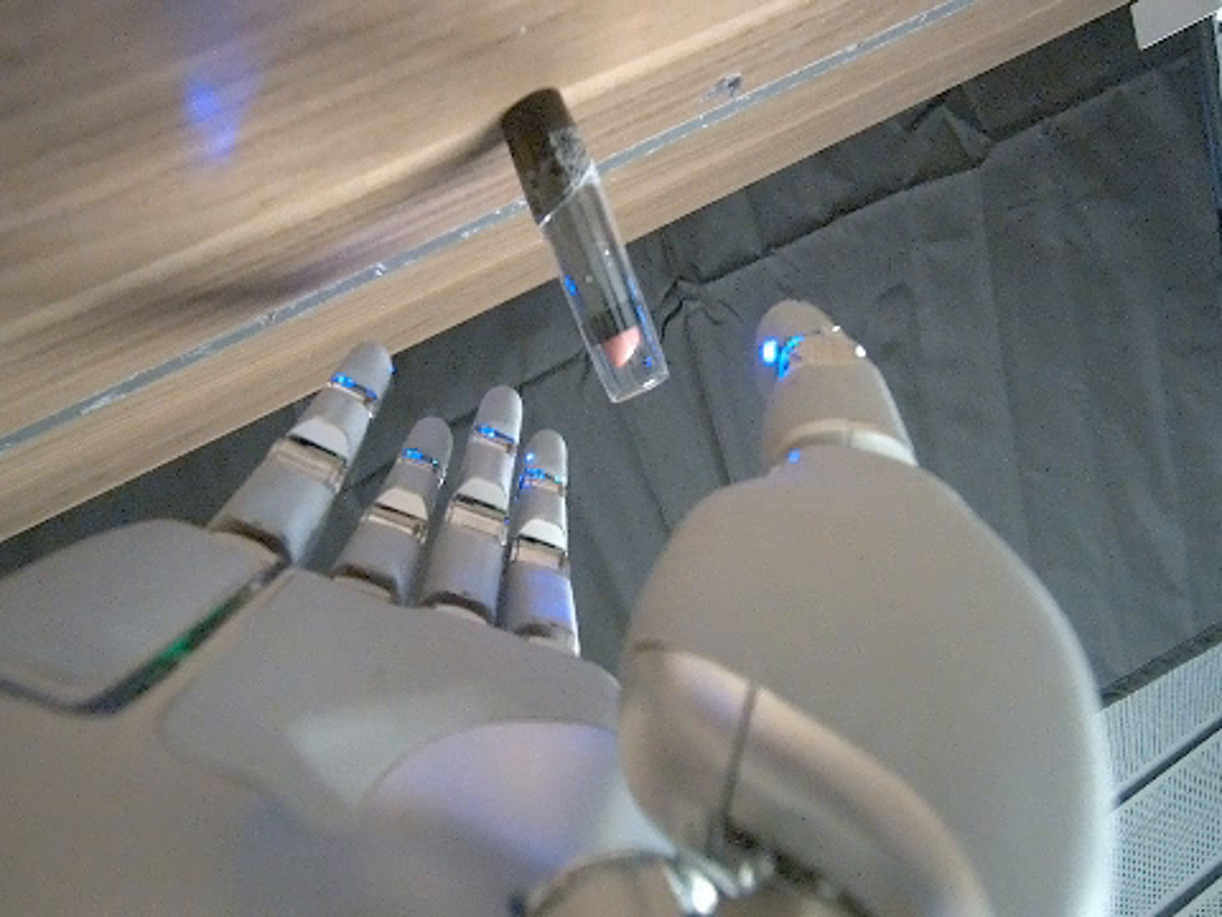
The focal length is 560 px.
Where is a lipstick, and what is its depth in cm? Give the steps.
Pixel: (589, 243)
Opposite edges: (556, 256), (615, 232)
Size in the image = √((615 - 556)² + (256 - 232)²) = 64 px
Real size ≈ 1.7 cm
Depth = focal length × real size / size in the image = 560 × 1.7 / 64 = 14.9 cm
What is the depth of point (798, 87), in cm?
27.1
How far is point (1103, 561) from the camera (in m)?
0.784
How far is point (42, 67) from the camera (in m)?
0.074
